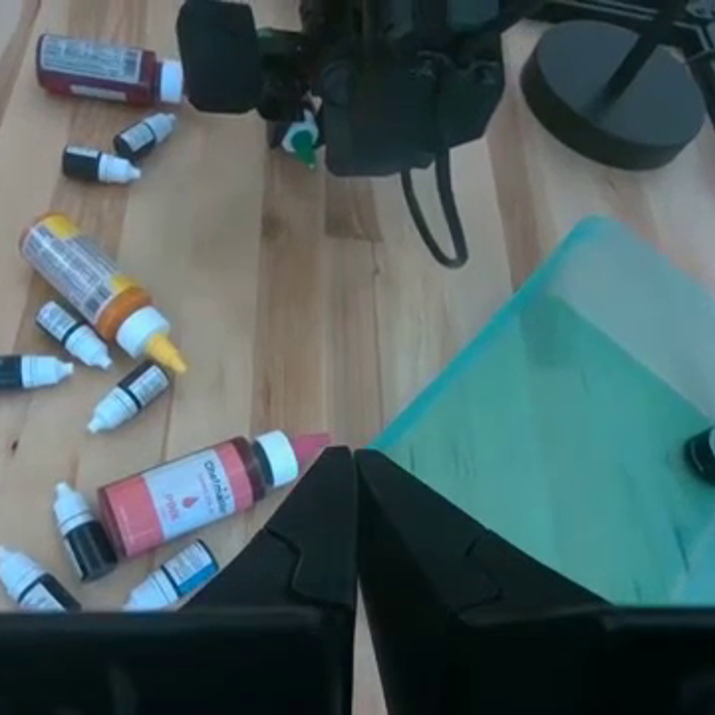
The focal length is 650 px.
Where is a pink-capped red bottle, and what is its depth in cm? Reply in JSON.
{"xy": [161, 503], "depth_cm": 30.0}
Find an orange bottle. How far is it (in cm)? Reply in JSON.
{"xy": [110, 298], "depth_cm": 34.5}
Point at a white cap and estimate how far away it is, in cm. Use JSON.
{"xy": [277, 447], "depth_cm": 32.6}
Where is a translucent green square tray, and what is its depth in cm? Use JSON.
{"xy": [612, 360], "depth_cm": 42.8}
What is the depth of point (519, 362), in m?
0.413
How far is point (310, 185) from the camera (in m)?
0.452
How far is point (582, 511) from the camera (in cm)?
37.4
